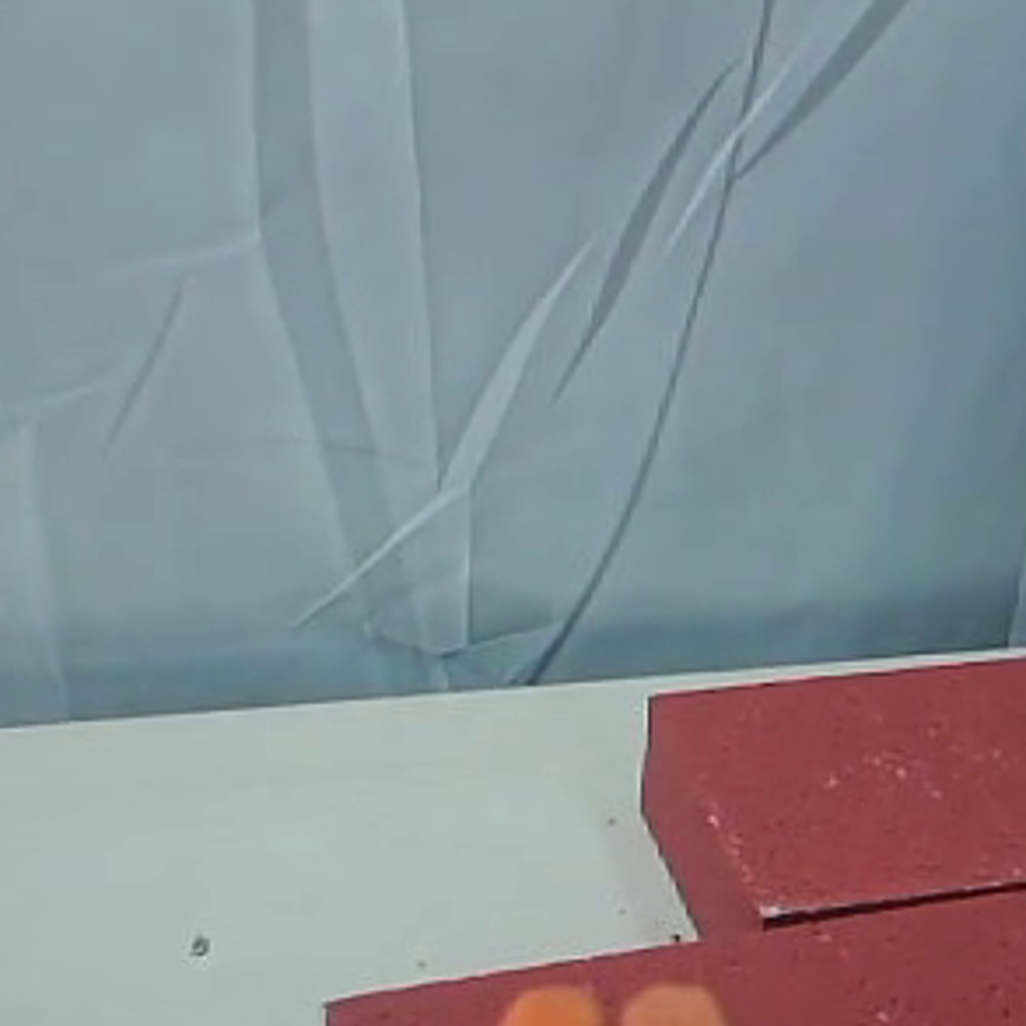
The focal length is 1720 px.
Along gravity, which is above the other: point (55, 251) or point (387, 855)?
The one that's higher is point (55, 251).
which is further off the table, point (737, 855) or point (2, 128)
Of point (737, 855) and point (2, 128), point (2, 128) is higher.
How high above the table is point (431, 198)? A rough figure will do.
Point (431, 198) is 19 cm above the table.
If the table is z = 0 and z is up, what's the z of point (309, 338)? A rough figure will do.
Relative to the table, the height of point (309, 338) is 13 cm.
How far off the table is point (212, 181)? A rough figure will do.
Point (212, 181) is 19 cm above the table.
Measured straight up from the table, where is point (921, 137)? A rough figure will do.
Point (921, 137) is 21 cm above the table.
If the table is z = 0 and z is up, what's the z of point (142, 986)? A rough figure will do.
Relative to the table, the height of point (142, 986) is 0 cm.
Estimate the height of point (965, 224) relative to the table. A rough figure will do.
Relative to the table, the height of point (965, 224) is 18 cm.
